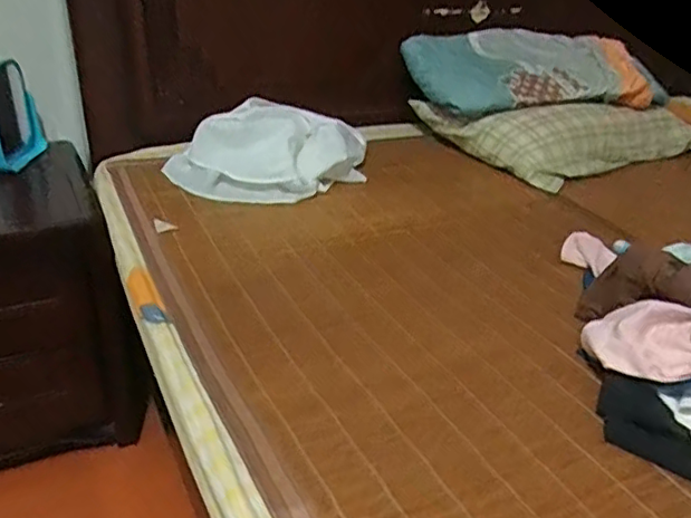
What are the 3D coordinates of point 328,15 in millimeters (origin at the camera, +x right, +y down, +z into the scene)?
(-36, -528, 1408)

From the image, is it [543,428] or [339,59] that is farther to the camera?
[339,59]

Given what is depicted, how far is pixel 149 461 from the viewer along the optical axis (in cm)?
119.9

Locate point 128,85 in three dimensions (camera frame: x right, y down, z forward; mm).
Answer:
(-413, -331, 1241)

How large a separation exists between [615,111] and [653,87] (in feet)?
0.444

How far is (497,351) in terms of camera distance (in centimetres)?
76.7

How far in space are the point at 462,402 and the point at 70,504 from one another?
31.92 inches

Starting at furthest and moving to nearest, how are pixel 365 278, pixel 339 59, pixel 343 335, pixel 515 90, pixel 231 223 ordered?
pixel 339 59, pixel 515 90, pixel 231 223, pixel 365 278, pixel 343 335

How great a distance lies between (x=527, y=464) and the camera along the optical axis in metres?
0.609

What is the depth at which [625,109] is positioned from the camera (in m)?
1.349

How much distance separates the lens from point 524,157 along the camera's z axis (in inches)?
48.03

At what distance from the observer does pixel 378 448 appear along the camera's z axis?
0.613 m

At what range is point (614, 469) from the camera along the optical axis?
607 mm

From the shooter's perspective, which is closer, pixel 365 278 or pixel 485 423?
pixel 485 423

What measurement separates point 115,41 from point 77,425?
0.719 m

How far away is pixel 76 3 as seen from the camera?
3.900 feet

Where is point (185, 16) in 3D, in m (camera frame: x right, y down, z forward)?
(-0.307, -0.467, 1.253)

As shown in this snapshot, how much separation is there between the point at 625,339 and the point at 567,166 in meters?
0.614

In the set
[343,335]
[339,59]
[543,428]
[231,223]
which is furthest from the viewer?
[339,59]

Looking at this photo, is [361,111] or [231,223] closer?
[231,223]

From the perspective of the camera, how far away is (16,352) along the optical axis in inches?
40.59

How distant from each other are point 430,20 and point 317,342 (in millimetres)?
970

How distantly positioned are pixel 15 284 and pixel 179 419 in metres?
0.477
